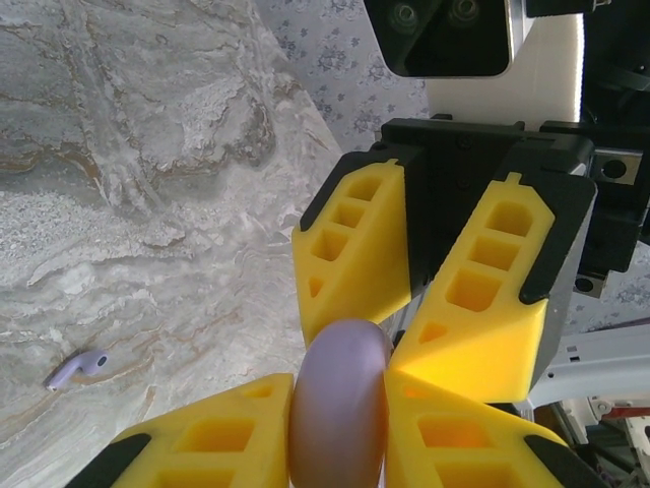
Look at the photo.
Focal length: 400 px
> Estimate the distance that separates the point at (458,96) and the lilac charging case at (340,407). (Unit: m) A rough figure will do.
Looks like 0.11 m.
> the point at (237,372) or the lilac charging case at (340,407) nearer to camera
The lilac charging case at (340,407) sits closer.
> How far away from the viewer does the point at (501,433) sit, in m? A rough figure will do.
It's roughly 0.06 m from the lens.
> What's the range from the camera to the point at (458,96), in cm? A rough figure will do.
Roughly 14 cm from the viewpoint.
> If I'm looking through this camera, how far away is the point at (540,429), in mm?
64 mm or so.
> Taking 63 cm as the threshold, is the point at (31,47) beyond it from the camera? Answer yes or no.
no
